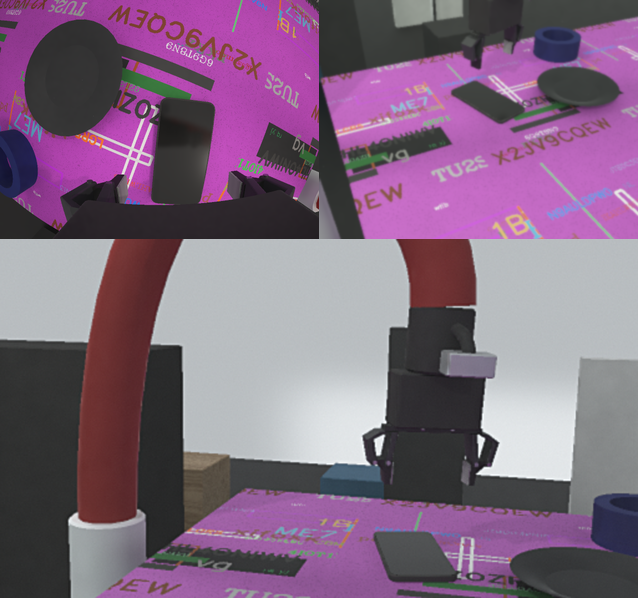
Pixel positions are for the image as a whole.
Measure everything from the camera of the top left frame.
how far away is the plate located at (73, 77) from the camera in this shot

20.1 centimeters or so.

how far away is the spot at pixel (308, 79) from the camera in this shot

20.4 centimeters or so.

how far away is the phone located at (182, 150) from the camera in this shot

20.4 centimeters or so.

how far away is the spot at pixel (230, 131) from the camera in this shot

21.1 centimeters or so.

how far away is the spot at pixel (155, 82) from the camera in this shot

20.6 centimeters or so.

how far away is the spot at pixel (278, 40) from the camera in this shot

20.0 centimeters or so.

